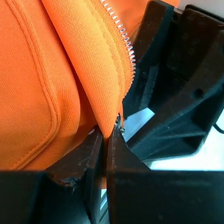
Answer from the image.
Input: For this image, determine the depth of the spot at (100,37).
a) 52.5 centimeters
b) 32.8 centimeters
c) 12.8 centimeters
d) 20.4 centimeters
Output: c)
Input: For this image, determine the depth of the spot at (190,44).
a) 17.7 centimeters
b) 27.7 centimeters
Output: a)
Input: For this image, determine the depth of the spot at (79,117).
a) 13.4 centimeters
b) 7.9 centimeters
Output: a)
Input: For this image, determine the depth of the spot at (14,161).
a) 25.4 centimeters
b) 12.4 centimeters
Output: b)
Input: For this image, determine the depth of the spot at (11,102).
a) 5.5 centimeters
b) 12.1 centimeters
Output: b)
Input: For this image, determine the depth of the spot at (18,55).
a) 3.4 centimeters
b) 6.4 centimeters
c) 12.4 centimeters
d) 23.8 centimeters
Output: c)
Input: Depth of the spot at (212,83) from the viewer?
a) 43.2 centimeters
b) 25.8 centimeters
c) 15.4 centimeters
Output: c)
